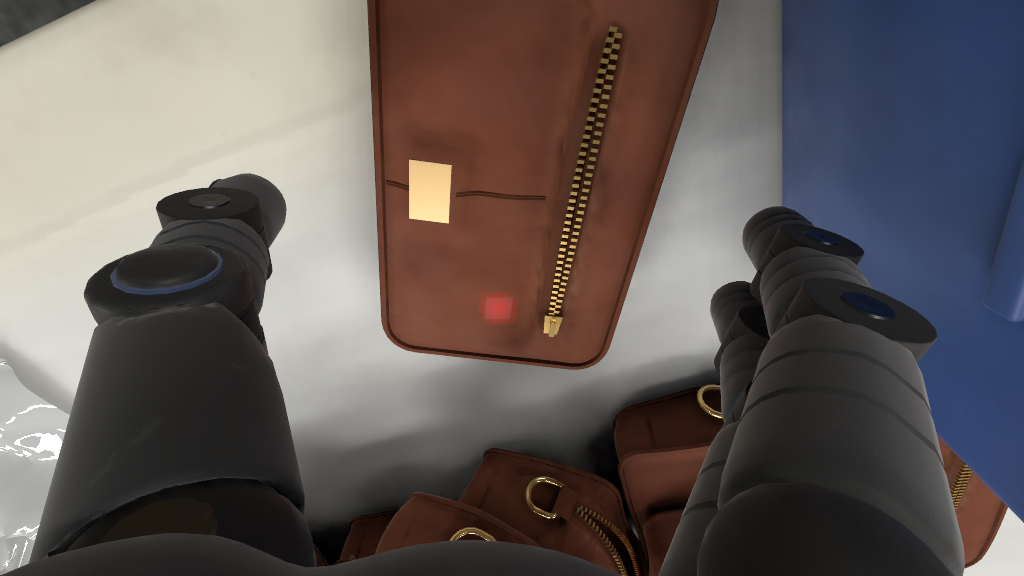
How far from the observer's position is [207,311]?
0.08 metres

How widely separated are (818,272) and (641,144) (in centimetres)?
9.0

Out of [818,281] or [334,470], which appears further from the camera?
[334,470]

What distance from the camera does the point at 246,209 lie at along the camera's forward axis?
0.386ft

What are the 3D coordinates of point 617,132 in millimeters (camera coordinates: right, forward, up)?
(43, 170, 63)

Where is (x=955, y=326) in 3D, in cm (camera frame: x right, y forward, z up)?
(14.6, 13.8, -1.3)

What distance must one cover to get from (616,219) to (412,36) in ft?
0.35

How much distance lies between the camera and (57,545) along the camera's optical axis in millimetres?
46

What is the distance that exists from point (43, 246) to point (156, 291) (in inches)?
11.91

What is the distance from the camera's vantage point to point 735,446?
63mm

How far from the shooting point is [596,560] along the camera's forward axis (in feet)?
0.89

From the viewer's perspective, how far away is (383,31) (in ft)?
0.50

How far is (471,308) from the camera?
0.707ft

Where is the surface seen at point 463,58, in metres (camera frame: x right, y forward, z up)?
(-0.018, 0.154, 0.084)

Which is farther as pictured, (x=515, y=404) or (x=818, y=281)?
(x=515, y=404)

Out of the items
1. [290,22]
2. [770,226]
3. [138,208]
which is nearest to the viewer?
[770,226]

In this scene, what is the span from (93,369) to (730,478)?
0.10 meters

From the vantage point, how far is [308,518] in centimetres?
42.4

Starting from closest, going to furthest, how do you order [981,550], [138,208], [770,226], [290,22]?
[770,226]
[290,22]
[138,208]
[981,550]

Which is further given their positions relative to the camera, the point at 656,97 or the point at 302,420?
the point at 302,420

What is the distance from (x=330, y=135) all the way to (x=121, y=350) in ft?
0.62

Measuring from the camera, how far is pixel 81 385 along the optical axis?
6.6cm

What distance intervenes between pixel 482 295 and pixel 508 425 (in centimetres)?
17.1
